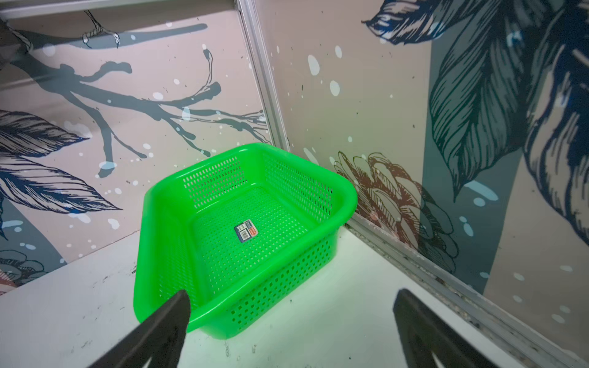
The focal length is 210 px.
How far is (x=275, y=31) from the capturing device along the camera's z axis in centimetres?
42.6

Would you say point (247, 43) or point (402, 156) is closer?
point (402, 156)

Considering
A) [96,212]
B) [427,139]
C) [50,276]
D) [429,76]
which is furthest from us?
[96,212]

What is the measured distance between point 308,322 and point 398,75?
287mm

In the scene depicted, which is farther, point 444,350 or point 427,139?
point 427,139

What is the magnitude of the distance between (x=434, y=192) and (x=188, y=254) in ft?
1.227

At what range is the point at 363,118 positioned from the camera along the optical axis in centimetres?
31.5

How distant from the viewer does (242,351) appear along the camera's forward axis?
0.226 metres

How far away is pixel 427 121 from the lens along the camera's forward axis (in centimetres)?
23.5

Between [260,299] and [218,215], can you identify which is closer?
[260,299]

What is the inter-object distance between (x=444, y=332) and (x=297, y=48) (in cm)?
42.3

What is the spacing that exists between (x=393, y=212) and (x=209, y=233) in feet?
1.118

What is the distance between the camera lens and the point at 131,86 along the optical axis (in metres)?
0.444

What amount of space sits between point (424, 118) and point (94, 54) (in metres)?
0.590

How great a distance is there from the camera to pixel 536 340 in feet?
0.690

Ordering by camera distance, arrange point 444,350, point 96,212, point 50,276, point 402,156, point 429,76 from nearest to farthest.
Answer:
point 444,350 → point 429,76 → point 402,156 → point 50,276 → point 96,212

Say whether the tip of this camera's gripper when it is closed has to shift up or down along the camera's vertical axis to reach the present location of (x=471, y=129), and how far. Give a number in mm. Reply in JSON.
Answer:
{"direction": "up", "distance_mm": 98}

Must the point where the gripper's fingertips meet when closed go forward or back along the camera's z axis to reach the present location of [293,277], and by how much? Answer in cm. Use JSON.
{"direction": "forward", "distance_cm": 15.3}

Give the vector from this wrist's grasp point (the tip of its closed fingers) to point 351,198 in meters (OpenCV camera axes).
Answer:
(0.070, -0.031, 0.152)

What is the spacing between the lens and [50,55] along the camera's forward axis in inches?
14.91

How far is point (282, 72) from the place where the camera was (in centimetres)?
46.7

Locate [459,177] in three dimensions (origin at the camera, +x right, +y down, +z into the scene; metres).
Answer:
(0.186, -0.004, 0.232)

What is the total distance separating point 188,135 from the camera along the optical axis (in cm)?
52.5

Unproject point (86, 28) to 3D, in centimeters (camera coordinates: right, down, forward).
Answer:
(-39.1, -26.8, 38.8)

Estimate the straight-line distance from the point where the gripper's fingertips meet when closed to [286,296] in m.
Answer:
0.194

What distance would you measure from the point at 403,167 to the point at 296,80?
0.270 meters

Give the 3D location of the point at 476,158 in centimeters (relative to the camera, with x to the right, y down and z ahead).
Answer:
(18.6, -2.1, 20.9)
